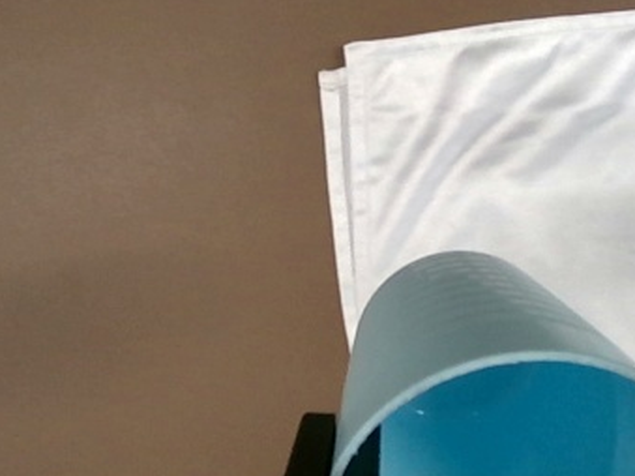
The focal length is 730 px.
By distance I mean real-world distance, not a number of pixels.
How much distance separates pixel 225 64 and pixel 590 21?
231 millimetres

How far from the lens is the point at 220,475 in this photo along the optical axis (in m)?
0.49

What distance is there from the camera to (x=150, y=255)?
471 millimetres

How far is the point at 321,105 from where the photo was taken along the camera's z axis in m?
0.45

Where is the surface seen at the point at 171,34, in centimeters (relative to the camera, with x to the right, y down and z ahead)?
(-9.0, -12.6, 45.3)

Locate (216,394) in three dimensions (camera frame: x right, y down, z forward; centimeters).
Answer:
(-6.4, 10.0, 48.0)

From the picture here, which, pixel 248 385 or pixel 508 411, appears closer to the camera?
pixel 508 411

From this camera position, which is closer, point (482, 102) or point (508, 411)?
point (508, 411)

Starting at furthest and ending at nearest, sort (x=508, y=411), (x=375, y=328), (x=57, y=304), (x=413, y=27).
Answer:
(x=57, y=304) > (x=413, y=27) > (x=508, y=411) > (x=375, y=328)

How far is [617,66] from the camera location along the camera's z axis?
1.445 feet

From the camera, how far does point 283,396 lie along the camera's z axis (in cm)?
47.8

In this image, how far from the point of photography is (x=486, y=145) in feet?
1.48

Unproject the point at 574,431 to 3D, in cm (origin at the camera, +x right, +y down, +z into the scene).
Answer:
(6.9, 5.2, 19.1)

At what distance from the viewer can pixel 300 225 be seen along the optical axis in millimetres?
464

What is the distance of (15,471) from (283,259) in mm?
221

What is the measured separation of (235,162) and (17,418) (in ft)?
0.71

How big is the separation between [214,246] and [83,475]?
0.564ft

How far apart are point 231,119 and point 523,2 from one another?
198mm

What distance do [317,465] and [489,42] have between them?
0.36m

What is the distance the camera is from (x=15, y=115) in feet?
1.52

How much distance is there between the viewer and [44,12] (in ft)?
1.49

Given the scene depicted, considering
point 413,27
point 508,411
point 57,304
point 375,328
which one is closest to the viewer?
point 375,328
